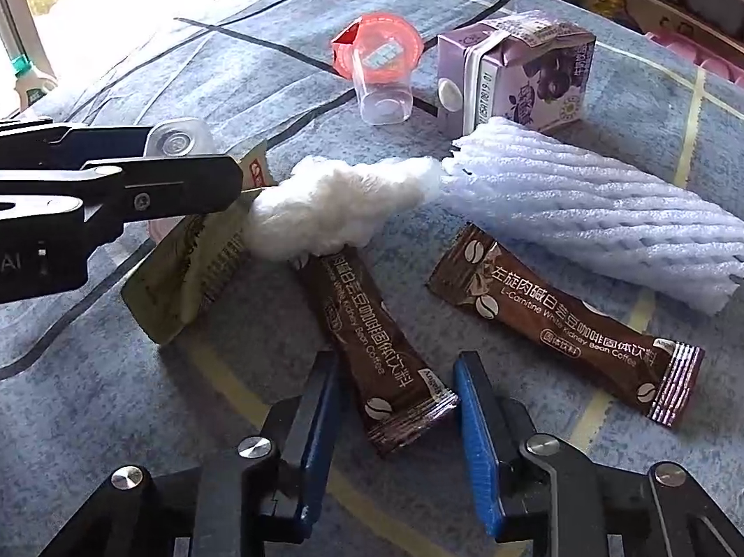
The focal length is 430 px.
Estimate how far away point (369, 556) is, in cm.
9.3
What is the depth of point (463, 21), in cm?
28.0
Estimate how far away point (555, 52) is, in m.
0.160
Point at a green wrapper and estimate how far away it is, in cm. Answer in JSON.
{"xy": [194, 265], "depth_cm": 13.1}
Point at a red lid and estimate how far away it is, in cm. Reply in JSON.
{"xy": [399, 32], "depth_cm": 19.3}
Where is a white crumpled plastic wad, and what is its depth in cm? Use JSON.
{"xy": [327, 209], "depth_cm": 12.9}
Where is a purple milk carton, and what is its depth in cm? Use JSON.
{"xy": [508, 77], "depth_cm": 15.1}
